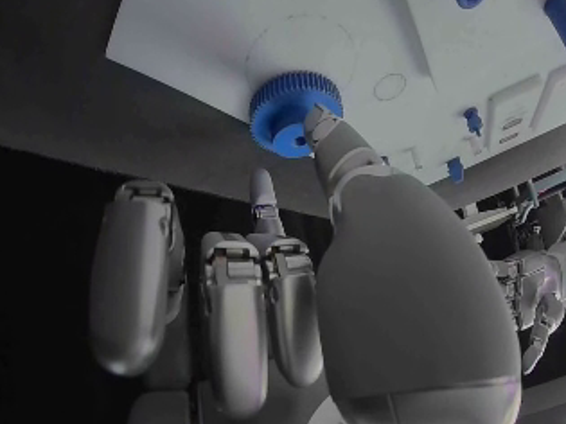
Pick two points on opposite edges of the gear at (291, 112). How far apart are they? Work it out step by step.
True size ≈ 5.1 cm
Opposite edges: (262, 147), (323, 76)
Apparent size = √((323 − 262)² + (147 − 76)²) = 94 px
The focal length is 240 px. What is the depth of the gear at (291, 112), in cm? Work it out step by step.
Distance = focal length × true size ÷ apparent size = 240 × 5.1 ÷ 94 = 13.0 cm
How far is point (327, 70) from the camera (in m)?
0.13
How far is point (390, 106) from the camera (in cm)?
16.9
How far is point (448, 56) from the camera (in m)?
0.11
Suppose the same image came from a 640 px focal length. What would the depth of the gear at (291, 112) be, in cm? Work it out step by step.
Distance = focal length × true size ÷ apparent size = 640 × 5.1 ÷ 94 = 34.7 cm
